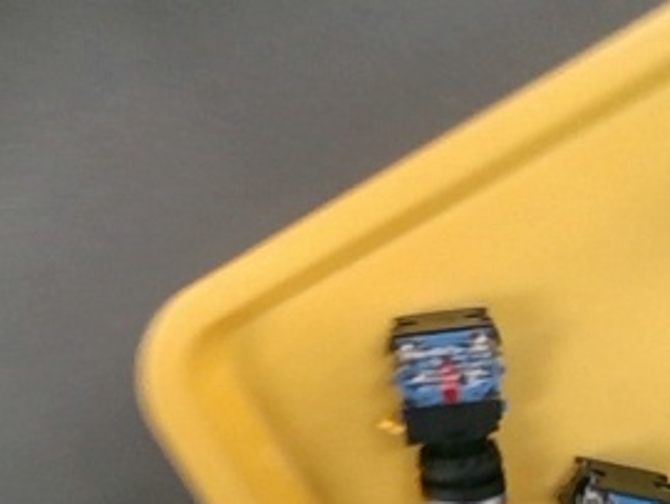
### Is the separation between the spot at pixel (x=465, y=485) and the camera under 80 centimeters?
Yep

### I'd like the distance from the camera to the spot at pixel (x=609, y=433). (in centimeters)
Roughly 34.7 centimeters

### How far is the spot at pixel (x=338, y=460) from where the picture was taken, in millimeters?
Roughly 355 millimeters

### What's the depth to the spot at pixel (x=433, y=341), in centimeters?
Roughly 32.4 centimeters

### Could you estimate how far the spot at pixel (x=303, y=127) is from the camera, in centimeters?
Roughly 33.6 centimeters

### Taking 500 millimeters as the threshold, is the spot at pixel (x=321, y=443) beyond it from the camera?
Nope

